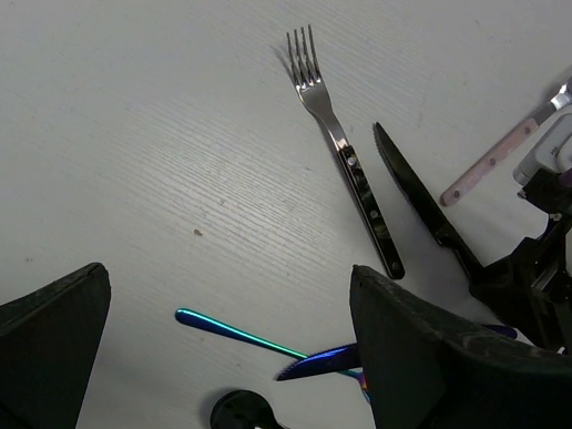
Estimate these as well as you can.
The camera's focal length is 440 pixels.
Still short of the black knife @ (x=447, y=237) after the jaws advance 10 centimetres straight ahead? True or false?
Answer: True.
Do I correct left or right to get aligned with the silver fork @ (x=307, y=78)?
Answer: right
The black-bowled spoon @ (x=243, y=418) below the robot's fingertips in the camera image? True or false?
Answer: True.
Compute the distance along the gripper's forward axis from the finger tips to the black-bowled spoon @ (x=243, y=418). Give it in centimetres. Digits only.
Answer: 0.9
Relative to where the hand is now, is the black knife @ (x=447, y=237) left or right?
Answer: right
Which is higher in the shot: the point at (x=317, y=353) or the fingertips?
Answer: The fingertips.
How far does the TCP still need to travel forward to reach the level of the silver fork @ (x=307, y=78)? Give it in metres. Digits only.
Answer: 0.234
